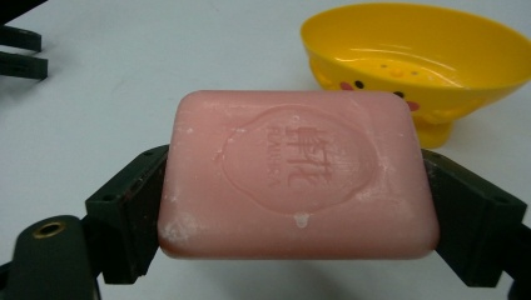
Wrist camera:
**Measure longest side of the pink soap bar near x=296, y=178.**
Approximately 7.5 centimeters

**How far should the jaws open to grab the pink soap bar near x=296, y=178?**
Approximately 5.0 centimeters

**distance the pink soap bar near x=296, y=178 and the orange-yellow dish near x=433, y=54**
Approximately 16.2 centimeters

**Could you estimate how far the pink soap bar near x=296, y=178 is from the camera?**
Approximately 7.5 centimeters

